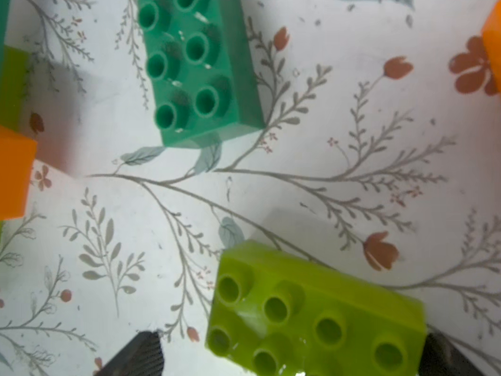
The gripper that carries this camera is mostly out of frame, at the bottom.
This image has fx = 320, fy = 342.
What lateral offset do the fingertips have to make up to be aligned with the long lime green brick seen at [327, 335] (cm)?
1.0 centimetres to the right.
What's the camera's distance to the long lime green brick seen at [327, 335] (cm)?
Looks like 8.9 centimetres.
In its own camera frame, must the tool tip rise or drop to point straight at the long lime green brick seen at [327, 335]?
Shift up, then it points at the long lime green brick seen at [327, 335].
